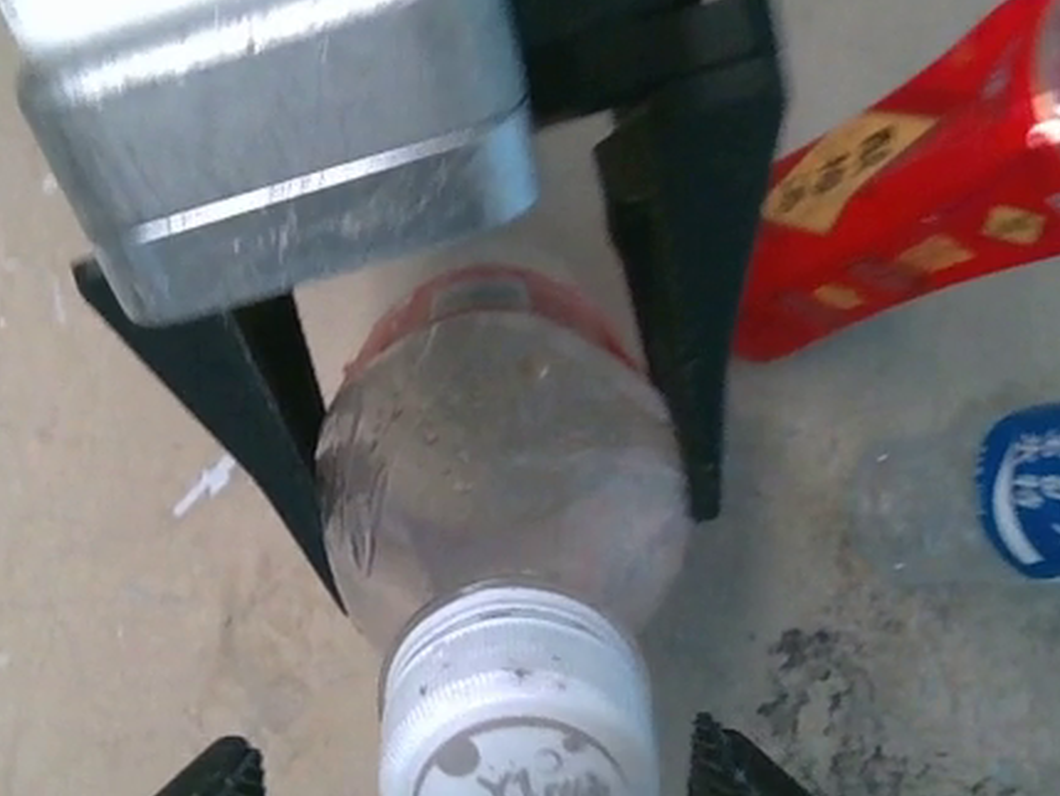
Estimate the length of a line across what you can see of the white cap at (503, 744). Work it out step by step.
Real size ≈ 2.7 cm
Edges: (384, 744), (653, 744)
Size in the image = 653 - 384 = 269 px
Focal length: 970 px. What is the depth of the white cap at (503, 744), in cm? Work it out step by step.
Depth = focal length * real size / size in the image = 970 * 2.7 / 269 = 9.7 cm
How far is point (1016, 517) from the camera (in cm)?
32.7
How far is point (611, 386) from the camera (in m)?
0.166
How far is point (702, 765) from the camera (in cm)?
8.8
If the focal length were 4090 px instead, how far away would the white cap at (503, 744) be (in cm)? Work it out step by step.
Depth = focal length * real size / size in the image = 4090 * 2.7 / 269 = 41.1 cm
